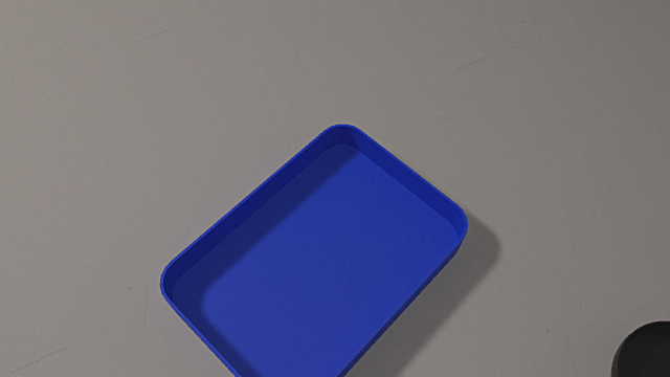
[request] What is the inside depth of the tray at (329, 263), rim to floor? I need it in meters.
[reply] 0.025 meters
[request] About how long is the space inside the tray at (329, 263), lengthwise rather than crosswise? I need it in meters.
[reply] 0.182 meters
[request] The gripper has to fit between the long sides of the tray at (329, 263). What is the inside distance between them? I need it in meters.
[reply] 0.128 meters
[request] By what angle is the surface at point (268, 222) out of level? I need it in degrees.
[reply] 0°
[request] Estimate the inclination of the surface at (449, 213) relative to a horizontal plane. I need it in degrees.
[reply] 90°
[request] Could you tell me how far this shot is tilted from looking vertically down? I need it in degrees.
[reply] 29°
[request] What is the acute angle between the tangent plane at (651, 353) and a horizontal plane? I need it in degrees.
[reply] 0°
